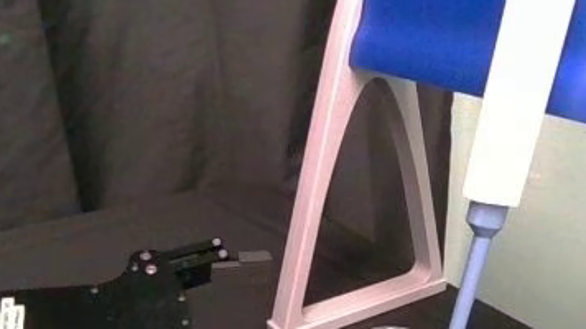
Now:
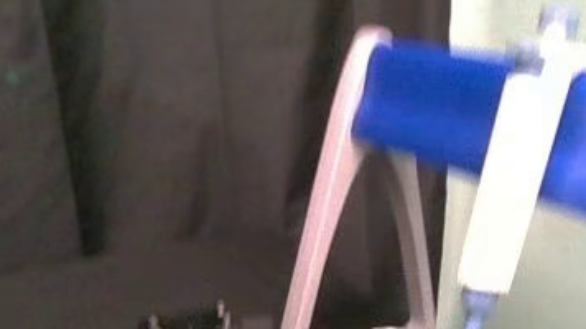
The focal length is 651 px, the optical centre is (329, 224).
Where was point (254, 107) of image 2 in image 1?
[250, 54]
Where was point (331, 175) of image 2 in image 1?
[329, 108]
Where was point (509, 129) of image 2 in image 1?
[515, 34]
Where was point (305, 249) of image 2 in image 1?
[305, 182]
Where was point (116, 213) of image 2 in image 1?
[112, 165]
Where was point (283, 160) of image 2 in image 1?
[282, 109]
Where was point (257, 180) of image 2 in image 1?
[256, 130]
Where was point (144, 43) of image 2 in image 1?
out of view
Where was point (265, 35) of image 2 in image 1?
out of view
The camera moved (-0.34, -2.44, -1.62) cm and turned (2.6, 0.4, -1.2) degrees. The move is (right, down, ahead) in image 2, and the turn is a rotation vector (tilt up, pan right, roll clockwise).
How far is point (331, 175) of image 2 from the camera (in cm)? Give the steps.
Match in image 1: (329, 108)
Lens distortion: small
With the camera's turn undone = (329, 108) rotated by (-2.6, -0.4, 1.2) degrees = (327, 138)
Parallax in y = 138 - 175 = -37 px
Pixels from centre = 138 - 224 = -86 px
Depth = (focal length * move down - pixels from centre * move ahead) / parallax = (651 * (-2.44) - (-86) * (-1.62)) / (-37) = (-1588.44 - 139.32) / (-37) = -1727.76 / (-37) = 46.7 cm
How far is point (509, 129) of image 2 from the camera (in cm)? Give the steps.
Match in image 1: (515, 34)
Lens distortion: small
With the camera's turn undone = (515, 34) rotated by (-2.6, -0.4, 1.2) degrees = (511, 70)
Parallax in y = 70 - 129 = -59 px
Pixels from centre = 70 - 224 = -154 px
Depth = (focal length * move down - pixels from centre * move ahead) / parallax = (651 * (-2.44) - (-154) * (-1.62)) / (-59) = (-1588.44 - 249.48) / (-59) = -1837.92 / (-59) = 31.2 cm
